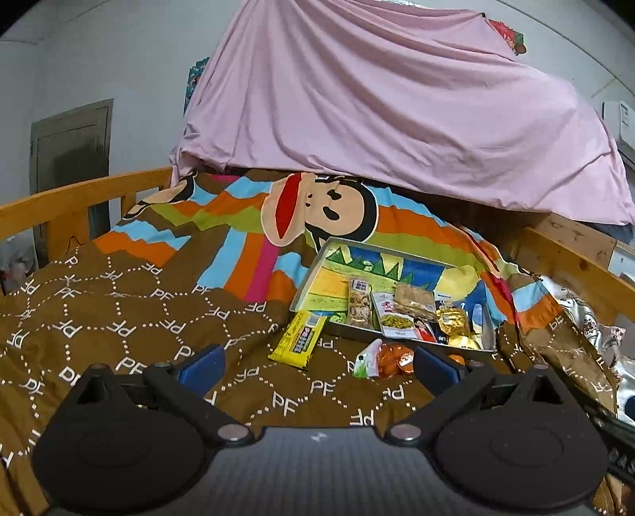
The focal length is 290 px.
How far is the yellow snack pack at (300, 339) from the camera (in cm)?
43.1
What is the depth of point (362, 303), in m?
0.502
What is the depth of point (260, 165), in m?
0.848
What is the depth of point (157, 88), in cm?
100.7
